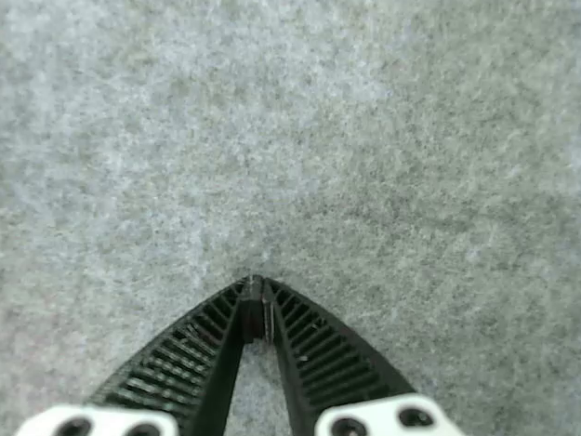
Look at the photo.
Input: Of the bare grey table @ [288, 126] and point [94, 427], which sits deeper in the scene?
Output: The bare grey table @ [288, 126]
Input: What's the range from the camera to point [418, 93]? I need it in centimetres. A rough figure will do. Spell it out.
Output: Twelve centimetres
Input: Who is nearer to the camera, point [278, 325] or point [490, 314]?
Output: Point [278, 325]
